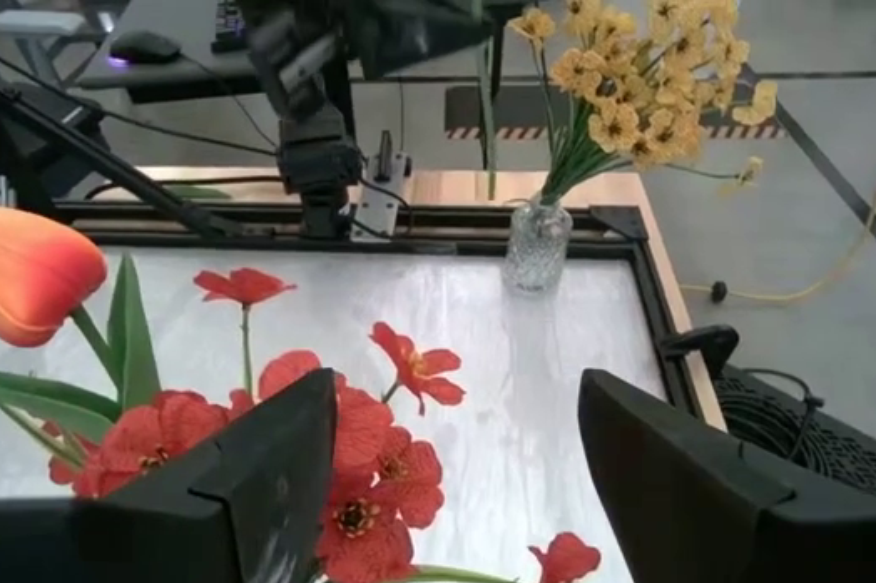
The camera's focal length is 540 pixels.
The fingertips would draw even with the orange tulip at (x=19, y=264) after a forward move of 1.7 inches.
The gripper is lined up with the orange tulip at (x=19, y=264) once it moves 4.6 inches to the left and 0.6 inches up.
